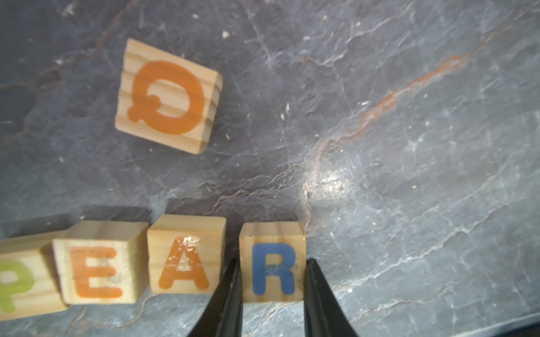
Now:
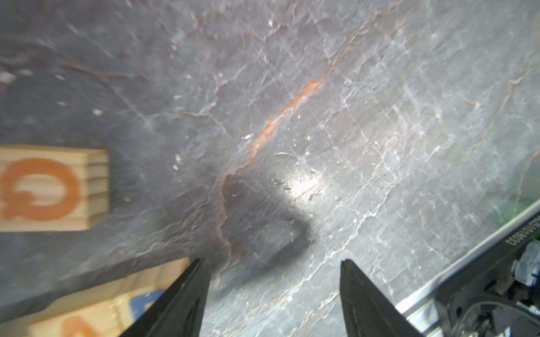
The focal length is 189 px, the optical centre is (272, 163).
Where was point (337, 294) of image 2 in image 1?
[398, 302]
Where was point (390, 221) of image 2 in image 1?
[481, 245]
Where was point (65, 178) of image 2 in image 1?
[193, 93]
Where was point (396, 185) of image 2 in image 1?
[504, 206]
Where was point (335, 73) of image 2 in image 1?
[484, 54]
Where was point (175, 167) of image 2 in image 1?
[282, 116]
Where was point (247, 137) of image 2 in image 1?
[364, 104]
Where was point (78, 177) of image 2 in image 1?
[204, 95]
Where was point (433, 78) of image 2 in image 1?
out of view
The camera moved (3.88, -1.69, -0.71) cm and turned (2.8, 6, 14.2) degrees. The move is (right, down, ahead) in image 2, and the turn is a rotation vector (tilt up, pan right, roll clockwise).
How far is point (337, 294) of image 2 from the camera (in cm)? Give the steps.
Match in image 1: (398, 302)
Lens distortion: small, but non-square pixels can throw off triangulation
Depth ≈ 12.7 cm
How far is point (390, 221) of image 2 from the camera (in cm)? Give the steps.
Match in image 1: (481, 245)
Lens distortion: small
With the camera's turn undone = (481, 245) rotated by (-2.8, -6, -14.2) degrees = (457, 200)
Parallax in x = 457 - 390 = 67 px
Pixels from centre = 457 - 272 = 185 px
Depth = (focal length × move right - pixels from centre × move ahead) / parallax = (189 × 3.88 - 185 × (-0.71)) / 67 = (733.32 - (-131.35)) / 67 = 864.67 / 67 = 12.9 cm
